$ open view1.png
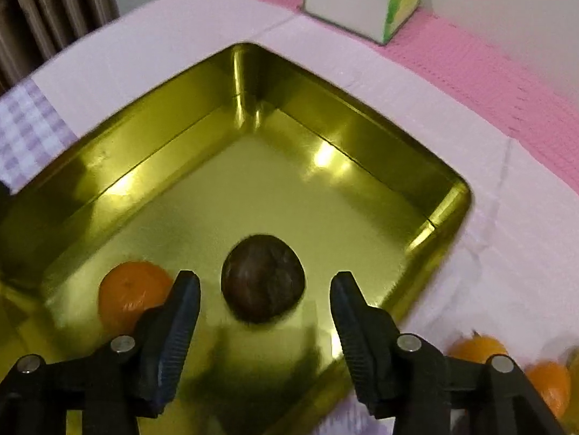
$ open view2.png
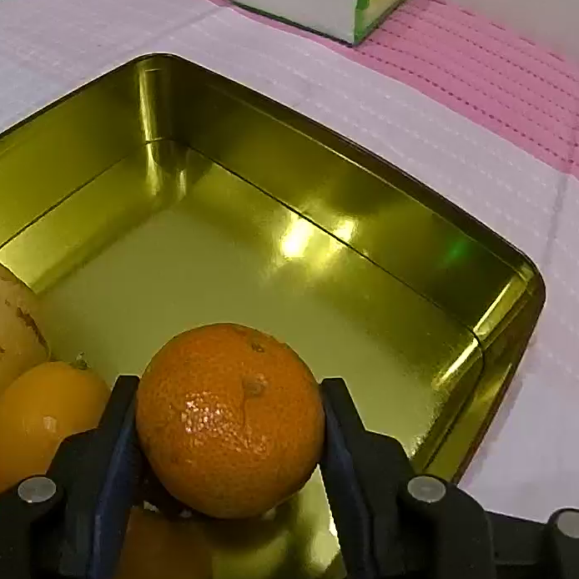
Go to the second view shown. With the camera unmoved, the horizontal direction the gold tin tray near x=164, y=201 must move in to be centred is right.
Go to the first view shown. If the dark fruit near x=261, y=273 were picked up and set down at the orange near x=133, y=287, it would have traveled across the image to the left.
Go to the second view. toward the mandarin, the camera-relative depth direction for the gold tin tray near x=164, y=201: closer
